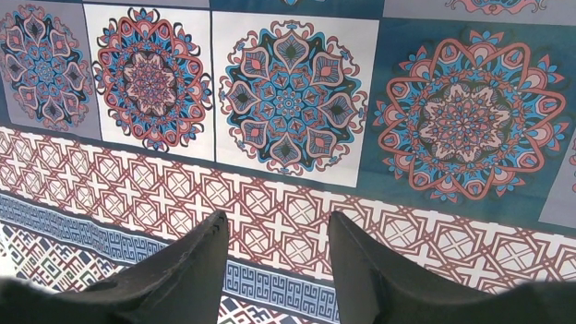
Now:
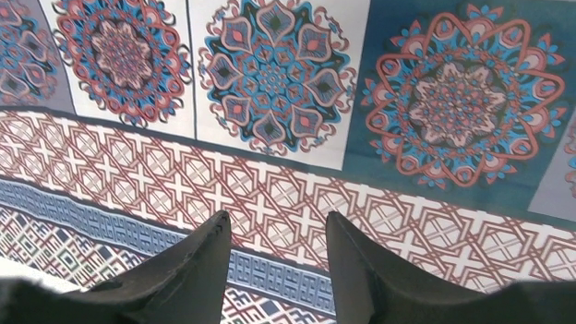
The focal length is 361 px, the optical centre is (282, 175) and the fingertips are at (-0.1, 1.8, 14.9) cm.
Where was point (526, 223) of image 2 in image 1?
[537, 233]
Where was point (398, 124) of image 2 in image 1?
[409, 142]
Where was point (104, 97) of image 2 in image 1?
[130, 123]
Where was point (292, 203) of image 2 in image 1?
[309, 220]
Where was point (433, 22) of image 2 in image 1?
[438, 47]
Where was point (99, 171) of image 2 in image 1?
[120, 194]
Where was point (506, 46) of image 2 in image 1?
[508, 67]
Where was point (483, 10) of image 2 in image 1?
[484, 35]
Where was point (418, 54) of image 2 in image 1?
[425, 77]
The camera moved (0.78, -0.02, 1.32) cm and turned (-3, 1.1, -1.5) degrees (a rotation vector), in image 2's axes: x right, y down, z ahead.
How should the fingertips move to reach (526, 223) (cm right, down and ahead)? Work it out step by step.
Same point in image 1: (537, 233)
Lens distortion: small
Without the rotation = (537, 233) rotated by (3, -1.1, 1.5) degrees = (524, 220)
Parallax in y = 220 − 223 = -3 px, too small to triangulate
Depth by eye ≈ 22.4 cm
Right of the camera ≈ 15.4 cm
Down from the camera ≈ 3.1 cm
From the fingertips = (right, down, depth) − fingertips = (15.4, 3.1, 22.4) − (-0.1, 1.8, 14.9) = (15.5, 1.3, 7.5) cm
Between the fingers? no
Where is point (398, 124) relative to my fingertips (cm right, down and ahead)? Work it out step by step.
Same point in image 1: (409, 142)
Lens distortion: small
Without the rotation = (409, 142) rotated by (3, -1.1, 1.5) degrees = (403, 126)
Parallax in x = 403 − 398 = 5 px, too small to triangulate
Depth by eye ≈ 22.6 cm
Right of the camera = (x − centre x) × depth ÷ focal length = (398 − 282) × 22.6 ÷ 361 = 7.3 cm
Down from the camera = (y − centre y) × depth ÷ focal length = (124 − 175) × 22.6 ÷ 361 = -3.2 cm
From the fingertips = (right, down, depth) − fingertips = (7.3, -3.2, 22.6) − (-0.1, 1.8, 14.9) = (7.4, -5.0, 7.7) cm
Between the fingers? no
